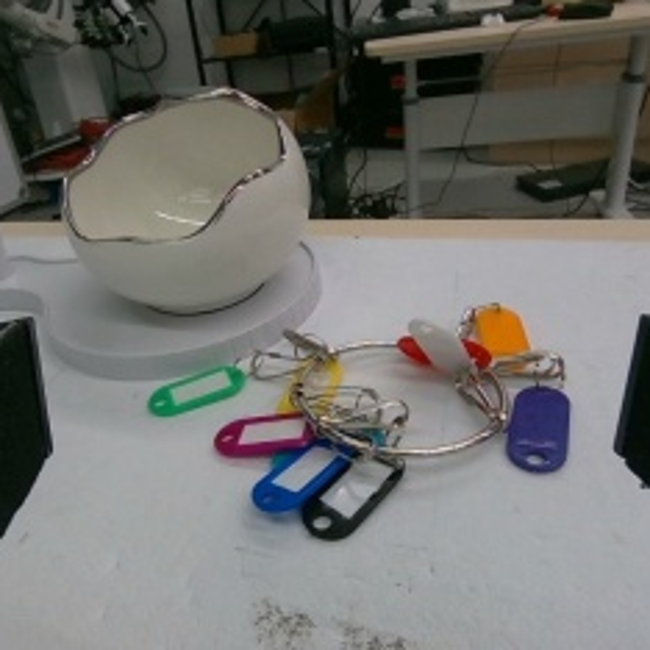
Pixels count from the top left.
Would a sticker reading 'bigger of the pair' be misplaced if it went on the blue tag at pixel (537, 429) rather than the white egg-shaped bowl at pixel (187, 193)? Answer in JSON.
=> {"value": "yes"}
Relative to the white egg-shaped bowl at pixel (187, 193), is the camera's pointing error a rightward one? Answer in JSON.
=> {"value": "yes"}
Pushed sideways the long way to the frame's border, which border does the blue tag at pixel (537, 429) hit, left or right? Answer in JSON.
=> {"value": "left"}
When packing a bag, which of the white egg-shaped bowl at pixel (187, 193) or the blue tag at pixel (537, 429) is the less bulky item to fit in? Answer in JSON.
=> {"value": "the blue tag"}
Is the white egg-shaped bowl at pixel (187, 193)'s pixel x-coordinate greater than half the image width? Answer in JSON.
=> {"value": "no"}
